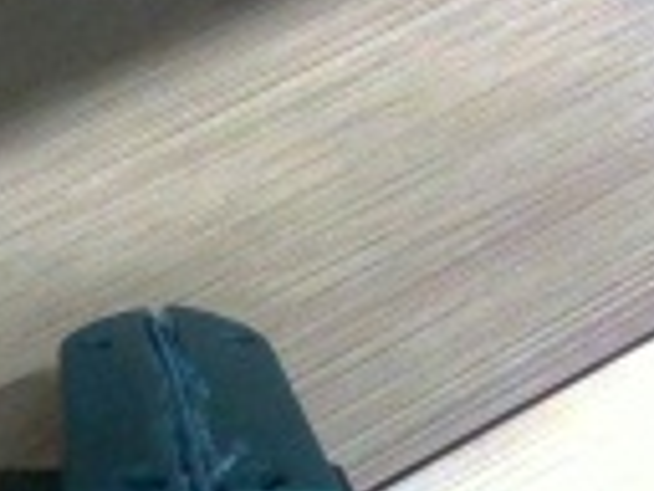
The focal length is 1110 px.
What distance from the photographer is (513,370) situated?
0.402ft

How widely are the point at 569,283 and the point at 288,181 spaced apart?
1.27 inches

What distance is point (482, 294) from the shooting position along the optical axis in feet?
0.417

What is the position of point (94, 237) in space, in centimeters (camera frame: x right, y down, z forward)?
(-2.6, -0.1, 12.5)

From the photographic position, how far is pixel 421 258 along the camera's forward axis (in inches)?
5.07

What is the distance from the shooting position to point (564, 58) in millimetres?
146

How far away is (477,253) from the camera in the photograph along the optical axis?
130 millimetres

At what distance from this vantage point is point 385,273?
0.417ft

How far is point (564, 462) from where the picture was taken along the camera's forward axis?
0.388ft

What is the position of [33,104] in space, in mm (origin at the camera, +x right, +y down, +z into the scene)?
(-36, -18, 134)

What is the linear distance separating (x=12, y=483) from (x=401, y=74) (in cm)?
7.7

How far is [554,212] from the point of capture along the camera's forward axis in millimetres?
134

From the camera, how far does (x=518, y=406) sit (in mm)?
121

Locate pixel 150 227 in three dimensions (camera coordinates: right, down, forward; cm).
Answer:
(-2.0, -0.2, 12.7)
